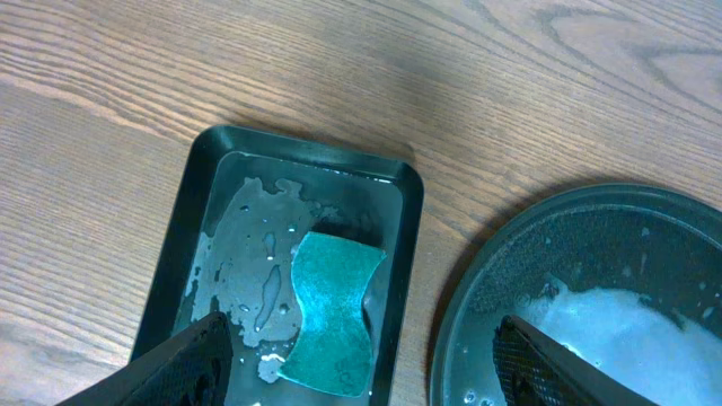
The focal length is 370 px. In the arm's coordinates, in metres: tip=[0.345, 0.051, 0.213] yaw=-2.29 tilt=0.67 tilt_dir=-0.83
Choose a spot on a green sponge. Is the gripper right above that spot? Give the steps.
Green sponge: at (327, 364)
Where the gripper would land: (340, 299)
Error right in the image ≈ -0.008 m
Error up in the image ≈ -0.047 m
Image right, in the arm's axes = (cos(yaw), sin(yaw)) = (cos(-2.29), sin(-2.29)) = (-0.659, -0.752)
Image up, in the arm's axes = (-sin(yaw), cos(yaw)) = (0.752, -0.659)
Move = error right × image right + error up × image up = -0.008 × (-0.659, -0.752) + (-0.047) × (0.752, -0.659) = (-0.030, 0.037) m
Target = tip + move = (0.345, 0.051) + (-0.030, 0.037) = (0.315, 0.088) m
Distance to move = √((-0.030)² + 0.037²) = 0.048 m
Lined up (within 0.02 m)? 0.048 ≥ 0.02, so no
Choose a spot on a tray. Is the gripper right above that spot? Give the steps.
Tray: at (272, 186)
Where the gripper would land: (340, 299)
Error right in the image ≈ -0.061 m
Error up in the image ≈ 0.095 m
Image right, in the arm's axes = (cos(yaw), sin(yaw)) = (cos(-2.29), sin(-2.29)) = (-0.659, -0.752)
Image up, in the arm's axes = (-sin(yaw), cos(yaw)) = (0.752, -0.659)
Move = error right × image right + error up × image up = -0.061 × (-0.659, -0.752) + 0.095 × (0.752, -0.659) = (0.112, -0.017) m
Target = tip + move = (0.345, 0.051) + (0.112, -0.017) = (0.457, 0.034) m
Distance to move = √(0.112² + (-0.017)²) = 0.113 m
Lined up (within 0.02 m)? 0.113 ≥ 0.02, so no
